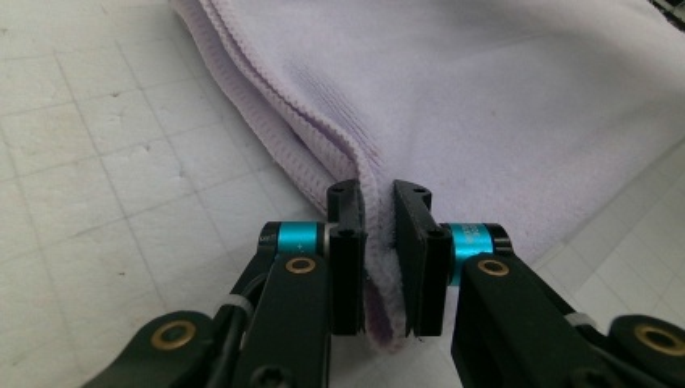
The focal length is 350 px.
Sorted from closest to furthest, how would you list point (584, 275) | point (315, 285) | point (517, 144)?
point (315, 285)
point (584, 275)
point (517, 144)

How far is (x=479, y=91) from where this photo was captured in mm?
168

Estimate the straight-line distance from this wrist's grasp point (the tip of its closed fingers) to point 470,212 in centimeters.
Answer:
3.5

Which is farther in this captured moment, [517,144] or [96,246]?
[517,144]

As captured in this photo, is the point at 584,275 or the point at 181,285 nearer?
the point at 181,285

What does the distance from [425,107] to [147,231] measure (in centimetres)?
11.1

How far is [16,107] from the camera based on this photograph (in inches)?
4.23

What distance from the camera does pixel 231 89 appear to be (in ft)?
0.380

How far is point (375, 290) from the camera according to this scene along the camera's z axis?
8.8 centimetres

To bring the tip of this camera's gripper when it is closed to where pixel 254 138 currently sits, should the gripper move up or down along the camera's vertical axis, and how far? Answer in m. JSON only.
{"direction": "up", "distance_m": 0.026}

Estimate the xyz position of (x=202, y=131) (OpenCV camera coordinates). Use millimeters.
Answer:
(-49, -22, 122)

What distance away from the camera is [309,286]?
6.2 centimetres

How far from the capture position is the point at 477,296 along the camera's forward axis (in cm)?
6.3

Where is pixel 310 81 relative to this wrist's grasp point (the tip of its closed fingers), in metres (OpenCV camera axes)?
(-0.020, -0.045, 0.004)

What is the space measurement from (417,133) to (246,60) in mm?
66

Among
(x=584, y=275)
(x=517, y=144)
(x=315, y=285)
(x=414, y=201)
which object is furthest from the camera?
(x=517, y=144)

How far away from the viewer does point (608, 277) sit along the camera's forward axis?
14.0cm

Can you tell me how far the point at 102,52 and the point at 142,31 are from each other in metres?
0.019

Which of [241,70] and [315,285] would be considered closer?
[315,285]

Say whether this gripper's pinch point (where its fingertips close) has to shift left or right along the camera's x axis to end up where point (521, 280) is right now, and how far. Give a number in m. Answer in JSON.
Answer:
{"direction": "right", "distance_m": 0.024}

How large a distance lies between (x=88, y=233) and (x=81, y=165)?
0.023m

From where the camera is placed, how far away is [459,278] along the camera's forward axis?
72 mm

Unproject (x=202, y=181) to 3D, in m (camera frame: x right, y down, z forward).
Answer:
(-0.045, -0.004, 0.112)

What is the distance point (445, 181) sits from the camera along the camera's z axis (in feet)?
0.405

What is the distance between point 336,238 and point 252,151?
2.35 inches

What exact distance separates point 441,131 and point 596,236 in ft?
0.273

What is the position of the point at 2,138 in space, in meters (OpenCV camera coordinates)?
(-0.099, -0.016, 0.101)
